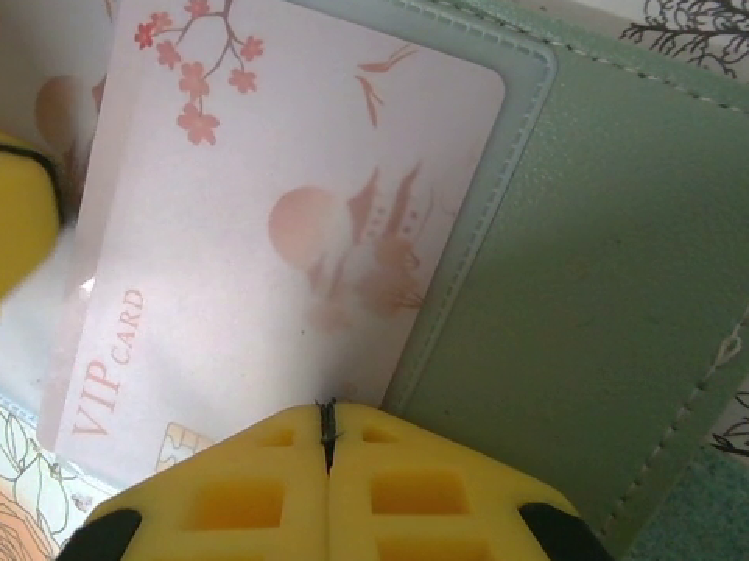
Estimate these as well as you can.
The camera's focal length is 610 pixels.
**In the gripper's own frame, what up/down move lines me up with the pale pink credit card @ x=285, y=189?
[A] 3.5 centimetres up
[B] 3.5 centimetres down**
[A]

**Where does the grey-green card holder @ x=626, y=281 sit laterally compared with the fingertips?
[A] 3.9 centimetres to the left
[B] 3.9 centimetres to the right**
[B]

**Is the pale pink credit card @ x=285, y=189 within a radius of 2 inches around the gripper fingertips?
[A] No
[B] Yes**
[B]

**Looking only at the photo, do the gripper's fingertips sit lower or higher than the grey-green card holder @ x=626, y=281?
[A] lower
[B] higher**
[A]

